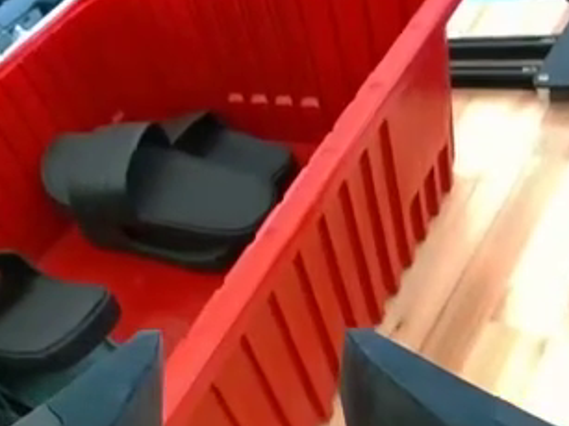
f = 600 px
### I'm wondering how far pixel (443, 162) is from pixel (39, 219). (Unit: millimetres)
about 429 mm

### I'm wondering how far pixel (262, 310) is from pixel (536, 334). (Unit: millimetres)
about 243 mm

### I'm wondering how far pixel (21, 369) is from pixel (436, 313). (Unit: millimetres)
about 327 mm

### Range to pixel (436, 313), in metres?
about 0.495 m

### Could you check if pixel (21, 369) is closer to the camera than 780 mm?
yes

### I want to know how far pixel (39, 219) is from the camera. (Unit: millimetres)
about 653 mm

